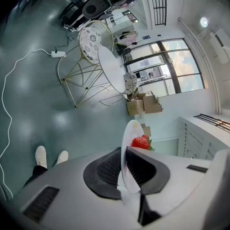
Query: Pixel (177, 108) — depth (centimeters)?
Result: 255.4 centimeters
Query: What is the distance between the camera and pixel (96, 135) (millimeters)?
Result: 1128 millimeters
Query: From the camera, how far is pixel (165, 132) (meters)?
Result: 3.000 meters
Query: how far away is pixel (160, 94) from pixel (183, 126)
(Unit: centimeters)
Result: 213.1 centimeters
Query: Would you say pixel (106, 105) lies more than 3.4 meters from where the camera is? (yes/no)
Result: no
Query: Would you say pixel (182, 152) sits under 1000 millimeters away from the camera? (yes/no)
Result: no
